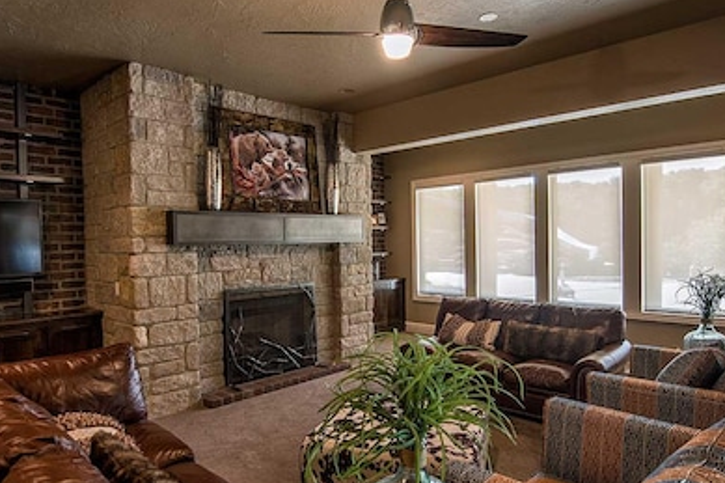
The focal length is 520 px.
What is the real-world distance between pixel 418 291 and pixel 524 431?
394 cm

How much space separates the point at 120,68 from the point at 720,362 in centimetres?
439

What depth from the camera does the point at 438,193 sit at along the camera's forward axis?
7.32 meters

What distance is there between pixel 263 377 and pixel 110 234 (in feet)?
6.18

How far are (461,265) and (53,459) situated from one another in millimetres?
6184

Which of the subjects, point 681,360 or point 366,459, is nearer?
point 366,459

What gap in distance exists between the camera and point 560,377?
3.70m

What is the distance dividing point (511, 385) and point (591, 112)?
7.28 feet

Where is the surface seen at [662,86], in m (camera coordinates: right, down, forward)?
(2.07, -1.07, 3.66)

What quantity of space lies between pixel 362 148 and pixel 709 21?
3198 mm

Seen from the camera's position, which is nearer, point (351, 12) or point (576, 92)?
point (351, 12)

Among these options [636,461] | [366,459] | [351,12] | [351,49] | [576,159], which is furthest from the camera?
[576,159]

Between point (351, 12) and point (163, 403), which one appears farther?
point (163, 403)

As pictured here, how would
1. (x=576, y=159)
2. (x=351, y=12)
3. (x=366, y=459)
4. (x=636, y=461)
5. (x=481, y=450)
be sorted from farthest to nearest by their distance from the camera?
(x=576, y=159), (x=351, y=12), (x=481, y=450), (x=636, y=461), (x=366, y=459)

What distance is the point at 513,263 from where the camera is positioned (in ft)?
21.6

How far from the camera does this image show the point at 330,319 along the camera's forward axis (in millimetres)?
5588

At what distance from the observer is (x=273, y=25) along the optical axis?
10.8 feet

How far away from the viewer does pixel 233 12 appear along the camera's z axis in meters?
3.09

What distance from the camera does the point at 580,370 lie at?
357cm

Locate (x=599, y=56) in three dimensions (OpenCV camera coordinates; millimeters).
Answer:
(1751, -1365, 3920)

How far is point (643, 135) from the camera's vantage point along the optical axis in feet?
17.8

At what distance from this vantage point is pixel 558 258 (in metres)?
6.14

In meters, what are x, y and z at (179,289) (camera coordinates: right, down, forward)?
(-1.51, 0.41, 4.20)
